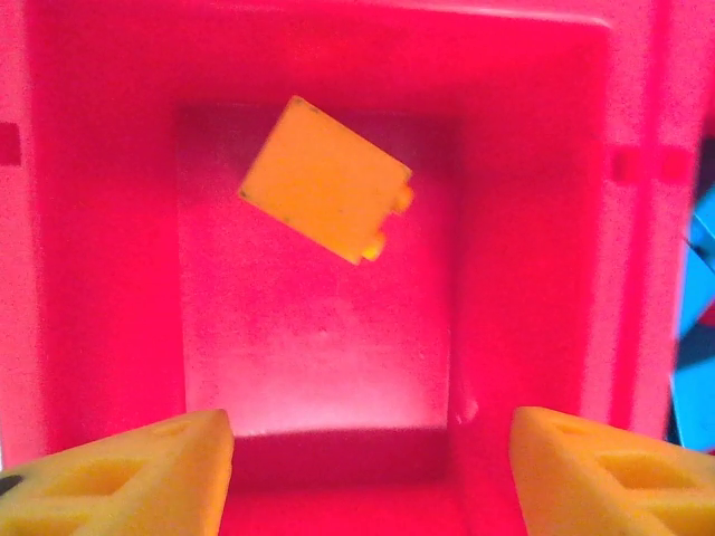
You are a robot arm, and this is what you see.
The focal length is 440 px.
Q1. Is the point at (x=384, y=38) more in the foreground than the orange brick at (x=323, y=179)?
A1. yes

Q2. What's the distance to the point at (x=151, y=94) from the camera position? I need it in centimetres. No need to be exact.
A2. The camera is 12 cm from the point at (x=151, y=94).

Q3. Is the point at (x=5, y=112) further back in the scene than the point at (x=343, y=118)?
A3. no

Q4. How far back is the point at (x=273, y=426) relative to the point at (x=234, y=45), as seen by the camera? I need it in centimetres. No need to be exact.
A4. 7 cm.

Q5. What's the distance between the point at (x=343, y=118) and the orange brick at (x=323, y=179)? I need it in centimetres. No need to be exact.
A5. Estimated: 4 cm.

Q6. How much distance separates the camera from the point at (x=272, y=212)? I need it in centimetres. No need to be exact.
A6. The depth is 12 cm.

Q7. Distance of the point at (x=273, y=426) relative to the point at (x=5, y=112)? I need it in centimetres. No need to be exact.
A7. Best guess: 13 cm.

